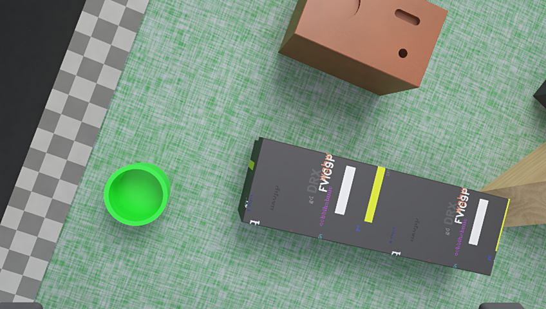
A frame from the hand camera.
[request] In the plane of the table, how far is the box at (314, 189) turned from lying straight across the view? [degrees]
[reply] 14°
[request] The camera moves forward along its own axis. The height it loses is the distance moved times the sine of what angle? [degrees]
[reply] 81°
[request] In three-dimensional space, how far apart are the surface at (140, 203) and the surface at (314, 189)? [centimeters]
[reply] 14.3 cm
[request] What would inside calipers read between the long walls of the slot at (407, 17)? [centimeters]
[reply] 0.6 cm
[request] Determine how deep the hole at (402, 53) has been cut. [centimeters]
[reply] 1.0 cm
